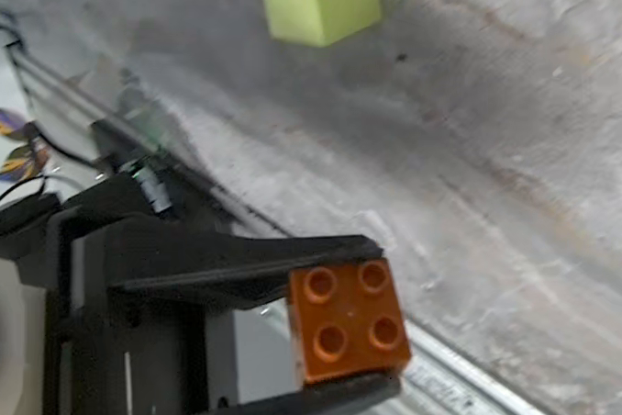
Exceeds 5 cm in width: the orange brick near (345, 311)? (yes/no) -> No.
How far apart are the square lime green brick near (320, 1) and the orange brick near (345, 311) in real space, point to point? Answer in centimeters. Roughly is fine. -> Around 10 cm.
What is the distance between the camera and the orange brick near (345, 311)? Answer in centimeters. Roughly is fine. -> Around 18 cm.
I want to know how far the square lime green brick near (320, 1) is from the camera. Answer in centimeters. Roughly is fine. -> Around 22 cm.
